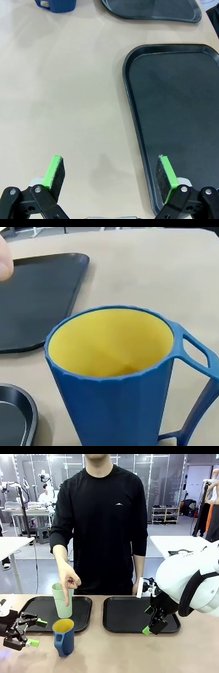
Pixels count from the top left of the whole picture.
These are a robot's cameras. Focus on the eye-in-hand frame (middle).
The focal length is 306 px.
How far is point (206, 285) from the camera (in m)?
0.493
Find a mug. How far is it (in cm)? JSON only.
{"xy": [119, 398], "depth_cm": 16.1}
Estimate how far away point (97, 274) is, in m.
0.541
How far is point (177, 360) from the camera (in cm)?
34.3
